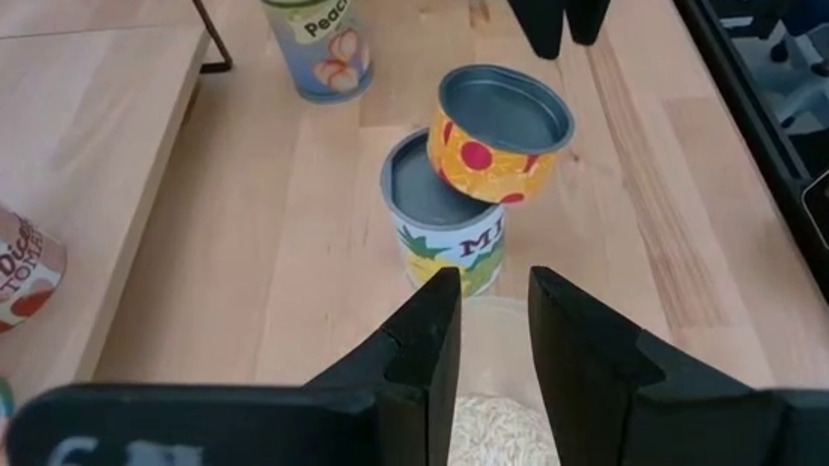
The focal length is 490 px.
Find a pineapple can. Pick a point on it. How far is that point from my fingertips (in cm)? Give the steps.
Where the fingertips would meet: at (492, 285), depth ≈ 11.0 cm
Pineapple can: at (450, 226), depth ≈ 22.6 cm
Ahead = object depth - fingertip depth = 22.6 - 11.0 = 11.6 cm
Right of the fingertips ≈ -0.9 cm
Down from the fingertips ≈ -0.7 cm
Distance = sqrt(ahead^2 + right^2 + down^2) = sqrt(11.6^2 + (-0.9)^2 + (-0.7)^2) = 11.7 cm
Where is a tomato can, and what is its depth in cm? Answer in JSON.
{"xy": [12, 257], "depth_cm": 23.4}
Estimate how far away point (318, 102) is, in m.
0.392
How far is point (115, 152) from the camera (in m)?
0.312
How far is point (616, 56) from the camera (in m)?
0.407
